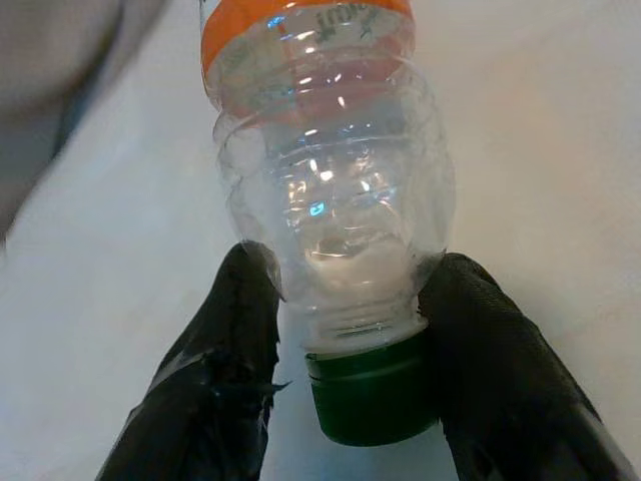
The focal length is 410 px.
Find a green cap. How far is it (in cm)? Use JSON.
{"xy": [368, 402], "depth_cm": 7.6}
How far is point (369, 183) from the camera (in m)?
0.087
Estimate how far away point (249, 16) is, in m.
0.080
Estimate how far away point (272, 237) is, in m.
0.088
